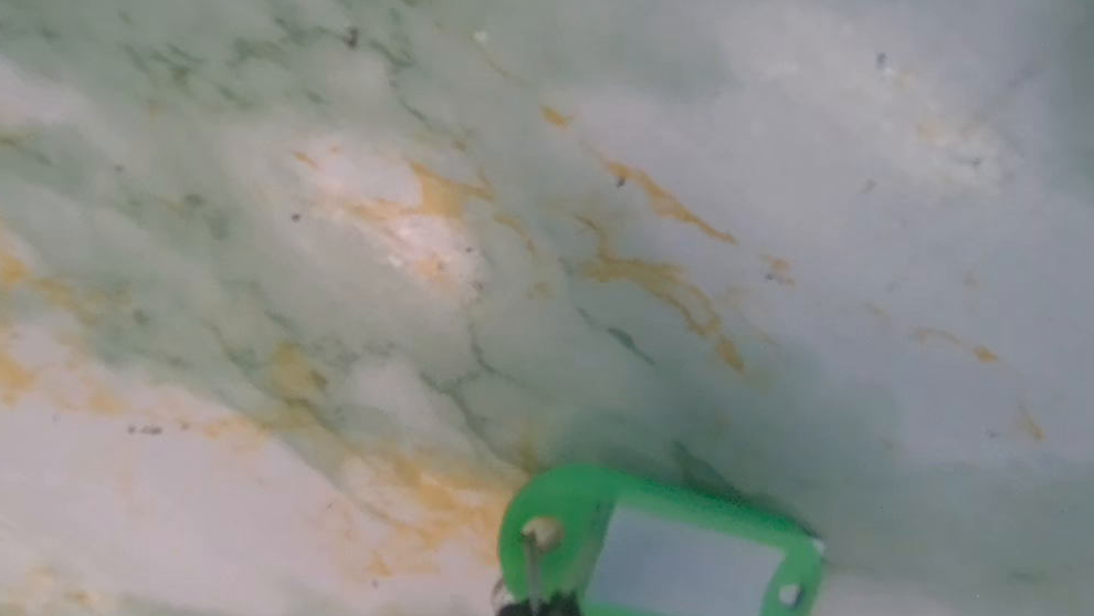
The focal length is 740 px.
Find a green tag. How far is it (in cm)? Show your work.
Location: (692, 576)
Edges: (502, 523), (811, 608)
Span in pixels = √((811 - 502)² + (608 - 523)²) = 320 px
Physical span ≈ 4.7 cm
Distance = focal length × physical span / span in pixels = 740 × 4.7 / 320 = 10.9 cm
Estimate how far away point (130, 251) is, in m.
0.112
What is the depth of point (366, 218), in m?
0.103
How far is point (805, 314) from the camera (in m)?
0.098
